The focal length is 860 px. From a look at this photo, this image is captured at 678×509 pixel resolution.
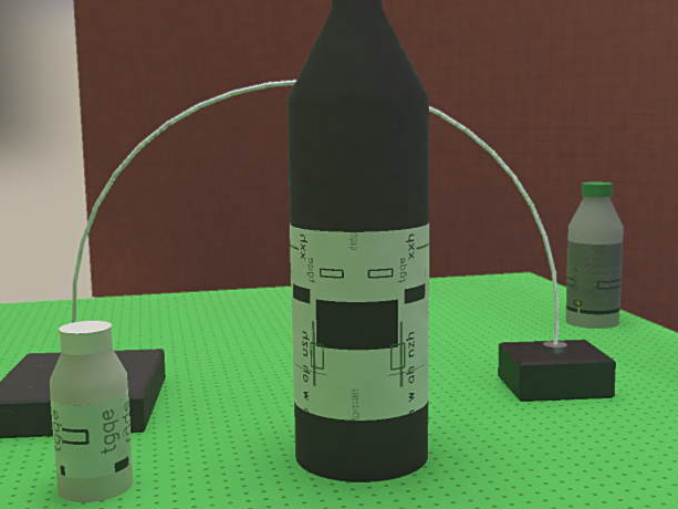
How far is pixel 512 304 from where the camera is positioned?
3.296 ft

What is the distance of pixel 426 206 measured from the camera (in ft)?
1.740

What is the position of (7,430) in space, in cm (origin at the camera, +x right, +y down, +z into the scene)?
(-23.4, 12.4, 60.8)

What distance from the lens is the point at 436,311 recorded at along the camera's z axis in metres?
0.977

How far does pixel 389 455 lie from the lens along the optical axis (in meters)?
0.531

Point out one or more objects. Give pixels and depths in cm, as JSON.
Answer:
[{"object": "bottle", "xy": [594, 260], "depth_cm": 87.9}]

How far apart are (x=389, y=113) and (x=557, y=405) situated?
0.292 m

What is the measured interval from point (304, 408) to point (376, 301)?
0.087 m

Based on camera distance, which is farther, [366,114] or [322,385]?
[322,385]

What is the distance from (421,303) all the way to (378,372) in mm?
51

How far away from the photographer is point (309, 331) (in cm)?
52.9

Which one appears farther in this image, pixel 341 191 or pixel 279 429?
pixel 279 429

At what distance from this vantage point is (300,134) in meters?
0.513

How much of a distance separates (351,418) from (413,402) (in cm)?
4.1

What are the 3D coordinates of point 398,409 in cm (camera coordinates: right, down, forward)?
(3.7, 9.5, 52.8)

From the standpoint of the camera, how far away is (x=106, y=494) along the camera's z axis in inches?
20.12

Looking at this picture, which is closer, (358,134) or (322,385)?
(358,134)

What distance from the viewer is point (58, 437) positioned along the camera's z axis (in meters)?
0.508
